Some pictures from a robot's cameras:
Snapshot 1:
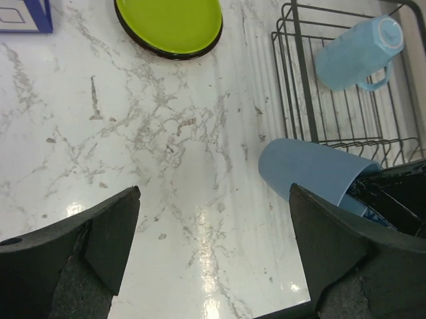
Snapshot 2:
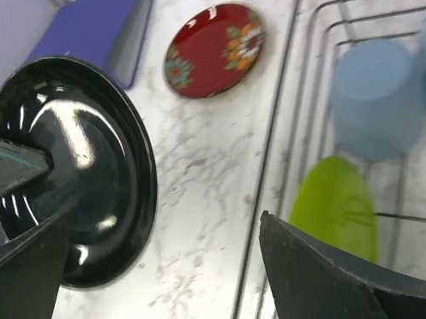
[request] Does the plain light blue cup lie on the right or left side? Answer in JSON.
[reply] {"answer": "right"}
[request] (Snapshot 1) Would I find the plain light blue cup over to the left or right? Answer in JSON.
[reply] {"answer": "right"}
